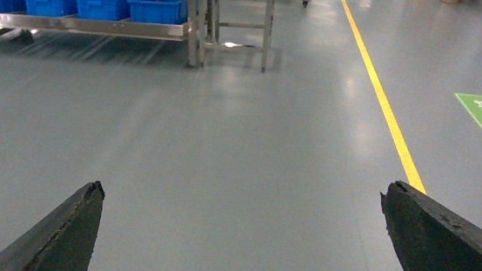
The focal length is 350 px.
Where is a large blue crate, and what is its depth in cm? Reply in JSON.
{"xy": [162, 8], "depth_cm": 235.2}
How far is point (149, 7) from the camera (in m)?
2.37
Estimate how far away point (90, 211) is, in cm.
8.9
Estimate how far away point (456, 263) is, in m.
0.07
